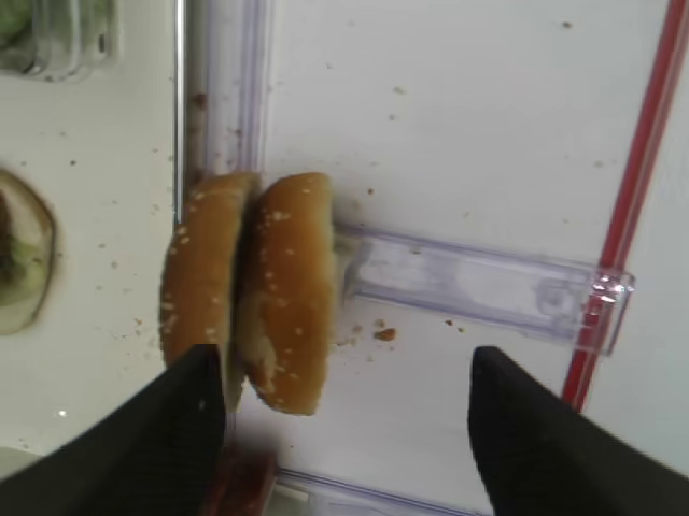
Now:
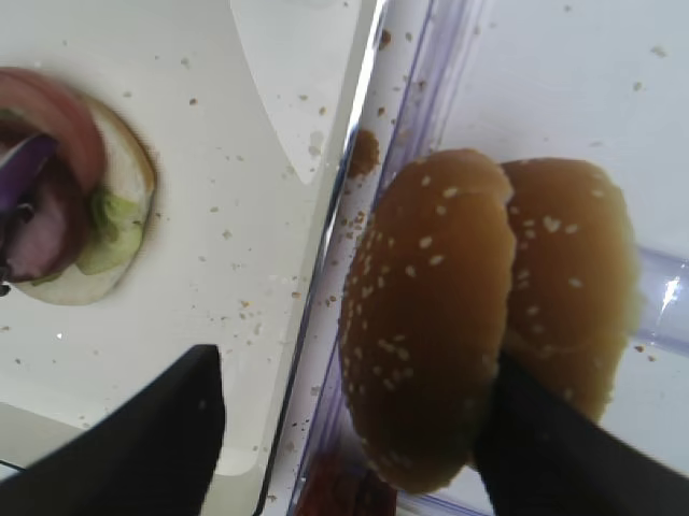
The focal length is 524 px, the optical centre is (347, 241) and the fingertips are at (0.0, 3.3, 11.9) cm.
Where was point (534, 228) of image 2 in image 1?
[269, 219]
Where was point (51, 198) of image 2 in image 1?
out of view
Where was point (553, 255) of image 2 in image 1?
[278, 235]
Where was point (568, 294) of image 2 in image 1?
[286, 260]
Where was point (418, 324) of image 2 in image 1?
[178, 286]
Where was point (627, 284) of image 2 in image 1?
[322, 249]
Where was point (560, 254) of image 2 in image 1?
[281, 234]
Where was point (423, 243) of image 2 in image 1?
[180, 231]
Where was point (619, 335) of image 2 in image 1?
[323, 285]
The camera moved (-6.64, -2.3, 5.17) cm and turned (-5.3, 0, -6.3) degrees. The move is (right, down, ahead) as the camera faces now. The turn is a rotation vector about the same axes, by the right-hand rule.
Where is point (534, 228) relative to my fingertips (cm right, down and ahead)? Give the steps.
In image 1: (269, 219)
Lens distortion: small
Without the rotation = (269, 219) rotated by (5.3, 0, 6.3) degrees = (274, 162)
Parallax in x = 274 - 534 = -260 px
Pixels from centre = 274 - 347 = -73 px
Depth = (focal length * move right - pixels from centre * move ahead) / parallax = (524 * (-6.64) - (-73) * 5.17) / (-260) = (-3479.36 - (-377.41)) / (-260) = -3101.95 / (-260) = 11.9 cm
Right of the camera = (x - centre x) * depth / focal length = (534 - 347) * 11.9 / 524 = 4.2 cm
Down from the camera = (y - centre y) * depth / focal length = (228 - 241) * 11.9 / 524 = -0.3 cm
Offset = (right, down, depth) - fingertips = (4.2, -0.3, 11.9) - (0.0, 3.3, 11.9) = (4.2, -3.6, 0.0) cm
Would closing now pinch that exact spot? no
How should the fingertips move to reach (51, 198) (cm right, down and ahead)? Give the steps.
In image 1: out of view, so can't triangulate
Depth ~ 17.7 cm
Right of the camera = (x - centre x) * depth / focal length = (51 - 347) * 17.7 / 524 = -10.0 cm
Down from the camera = (y - centre y) * depth / focal length = (198 - 241) * 17.7 / 524 = -1.5 cm
Offset = (right, down, depth) - fingertips = (-10.0, -1.5, 17.7) - (0.0, 3.3, 11.9) = (-10.0, -4.8, 5.8) cm
Would closing now pinch that exact spot? no
